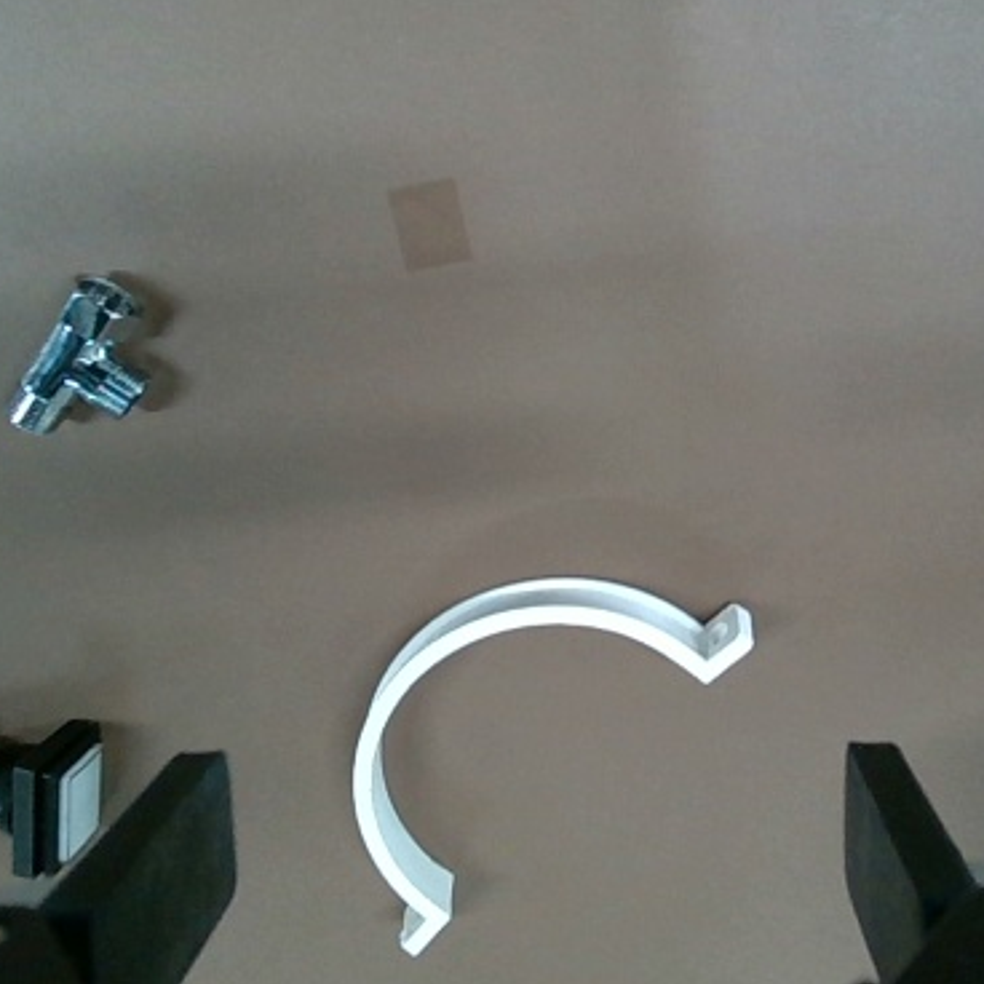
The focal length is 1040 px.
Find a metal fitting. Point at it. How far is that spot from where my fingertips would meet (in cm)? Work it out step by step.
Where the fingertips would meet: pixel (545, 767), depth: about 16.4 cm
Metal fitting: pixel (76, 364), depth: about 35.6 cm
Forward = object depth - fingertip depth = 35.6 - 16.4 = 19.2 cm
Right of the fingertips: about -17.4 cm
Down from the fingertips: about -6.6 cm
Distance = sqrt(forward^2 + right^2 + down^2) = sqrt(19.2^2 + (-17.4)^2 + (-6.6)^2) = 26.7 cm
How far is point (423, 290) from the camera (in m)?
0.369
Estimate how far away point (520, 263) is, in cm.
36.9
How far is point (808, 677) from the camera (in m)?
0.421
